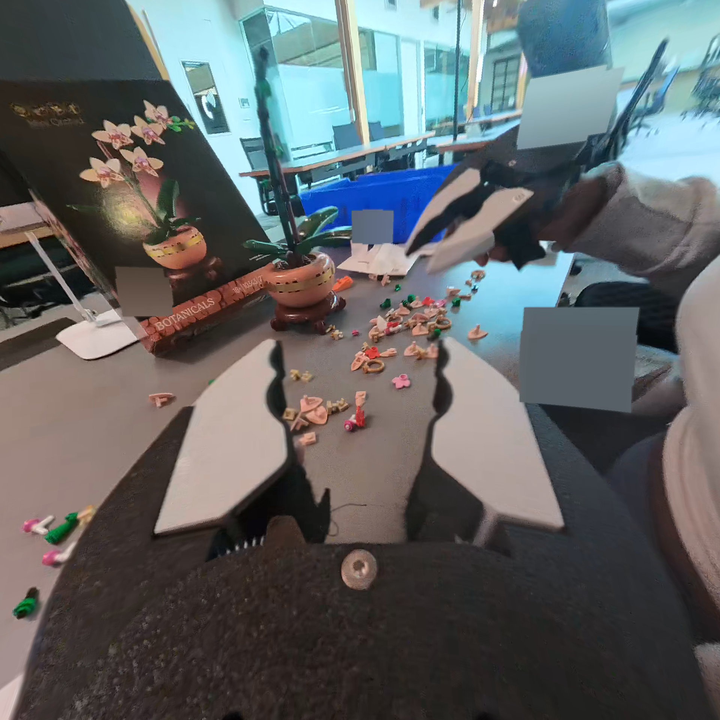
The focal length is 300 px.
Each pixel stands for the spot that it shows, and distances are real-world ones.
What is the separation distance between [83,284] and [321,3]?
18.695 ft

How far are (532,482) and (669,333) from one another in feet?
1.25

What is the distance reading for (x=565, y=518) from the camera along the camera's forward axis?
60mm

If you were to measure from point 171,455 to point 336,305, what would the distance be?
29.3 centimetres

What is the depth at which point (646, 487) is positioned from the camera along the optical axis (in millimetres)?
212

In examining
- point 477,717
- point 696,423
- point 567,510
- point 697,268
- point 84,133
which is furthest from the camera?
point 84,133

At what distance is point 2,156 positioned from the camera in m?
0.27

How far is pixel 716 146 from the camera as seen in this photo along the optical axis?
12.322 ft

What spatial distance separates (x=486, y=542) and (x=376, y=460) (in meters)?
0.14

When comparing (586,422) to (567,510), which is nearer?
(567,510)

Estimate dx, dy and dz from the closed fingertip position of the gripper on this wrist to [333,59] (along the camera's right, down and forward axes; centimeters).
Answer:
(-43.0, -488.6, 476.9)

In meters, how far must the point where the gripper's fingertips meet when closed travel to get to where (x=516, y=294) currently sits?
0.28

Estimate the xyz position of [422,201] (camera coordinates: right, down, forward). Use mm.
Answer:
(103, -262, 501)

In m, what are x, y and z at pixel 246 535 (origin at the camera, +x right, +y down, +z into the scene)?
(-0.025, 0.039, 0.067)

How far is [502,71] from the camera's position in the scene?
4.87m

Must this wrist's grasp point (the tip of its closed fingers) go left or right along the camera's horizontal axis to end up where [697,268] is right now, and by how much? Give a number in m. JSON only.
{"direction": "right", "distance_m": 0.280}

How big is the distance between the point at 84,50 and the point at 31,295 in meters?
1.87

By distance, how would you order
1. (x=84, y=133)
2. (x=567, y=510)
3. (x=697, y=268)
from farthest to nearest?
1. (x=84, y=133)
2. (x=697, y=268)
3. (x=567, y=510)

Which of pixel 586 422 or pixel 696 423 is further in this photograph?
pixel 586 422

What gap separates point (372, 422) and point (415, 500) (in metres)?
0.07

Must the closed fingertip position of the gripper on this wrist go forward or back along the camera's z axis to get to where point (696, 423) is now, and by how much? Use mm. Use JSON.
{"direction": "forward", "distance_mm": 22}

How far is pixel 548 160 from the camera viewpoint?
22.1 centimetres

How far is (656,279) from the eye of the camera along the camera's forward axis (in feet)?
0.92

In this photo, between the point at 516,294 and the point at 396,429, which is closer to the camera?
the point at 396,429

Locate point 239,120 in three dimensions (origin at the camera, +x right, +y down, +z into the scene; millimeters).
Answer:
(-1875, -3724, 4698)

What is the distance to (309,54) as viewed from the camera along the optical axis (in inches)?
184.27

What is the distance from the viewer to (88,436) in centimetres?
26.0
